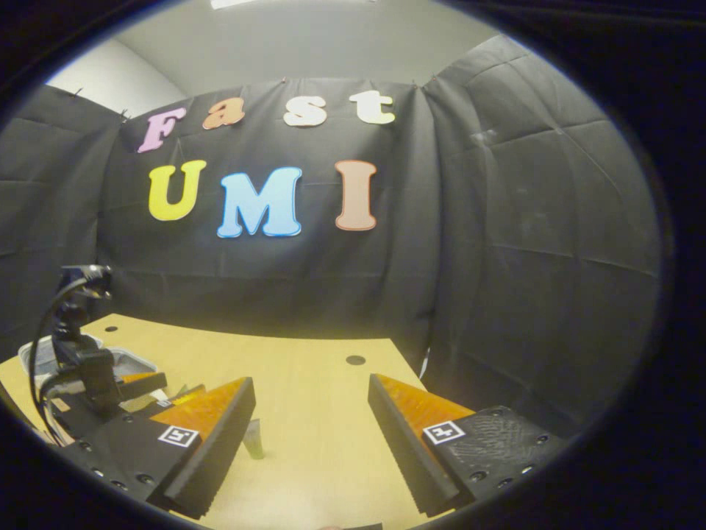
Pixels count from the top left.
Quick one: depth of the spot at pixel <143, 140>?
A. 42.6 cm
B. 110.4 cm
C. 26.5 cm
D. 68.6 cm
D.

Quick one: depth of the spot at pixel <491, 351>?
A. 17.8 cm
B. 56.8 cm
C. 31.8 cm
B.

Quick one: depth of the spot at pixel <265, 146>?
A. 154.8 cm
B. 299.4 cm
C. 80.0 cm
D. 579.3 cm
C.

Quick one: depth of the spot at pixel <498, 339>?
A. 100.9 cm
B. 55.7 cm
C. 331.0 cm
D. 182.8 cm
B.

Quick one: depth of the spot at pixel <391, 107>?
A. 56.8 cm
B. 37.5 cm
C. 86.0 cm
C.

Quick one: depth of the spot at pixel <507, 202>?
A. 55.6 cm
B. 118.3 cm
A.

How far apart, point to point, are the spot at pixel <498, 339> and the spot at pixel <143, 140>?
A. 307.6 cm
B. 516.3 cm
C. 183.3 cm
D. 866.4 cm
C.

